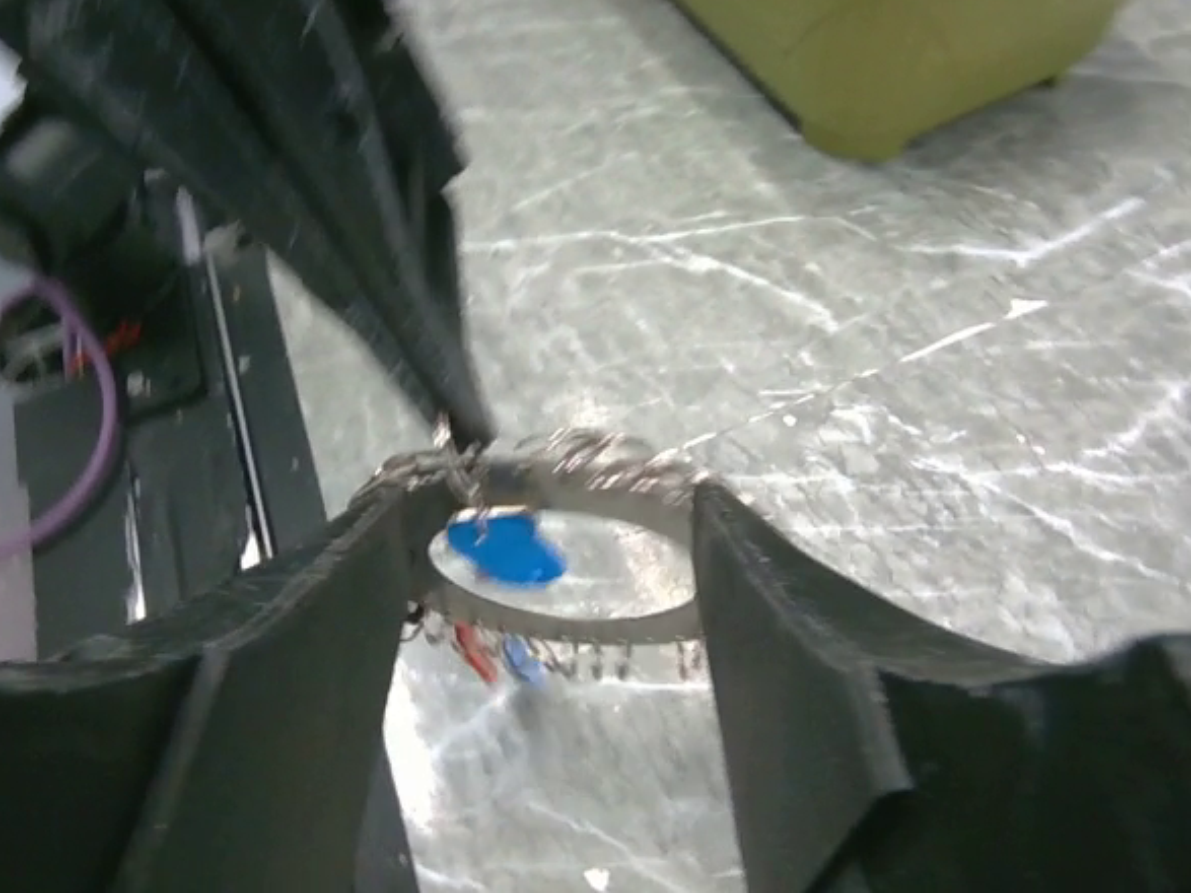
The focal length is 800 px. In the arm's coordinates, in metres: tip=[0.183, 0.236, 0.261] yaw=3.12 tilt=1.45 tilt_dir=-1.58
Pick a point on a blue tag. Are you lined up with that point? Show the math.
Blue tag: at (506, 546)
Where the gripper would land if it went straight down: (618, 743)
Gap right in the picture ≈ -0.018 m
Gap up in the picture ≈ 0.015 m
Picture right, in the arm's axes = (cos(yaw), sin(yaw)) = (cos(3.12), sin(3.12)) = (-1.000, 0.022)
Picture up, in the arm's axes = (-sin(yaw), cos(yaw)) = (-0.022, -1.000)
Move = gap right * picture right + gap up * picture up = -0.018 * (-1.000, 0.022) + 0.015 * (-0.022, -1.000) = (0.018, -0.015) m
New position = tip + move = (0.183, 0.236) + (0.018, -0.015) = (0.201, 0.221) m
Distance to move = sqrt(0.018^2 + (-0.015)^2) = 0.023 m
Lined up (within 0.02 m)? 0.023 >= 0.02, so no
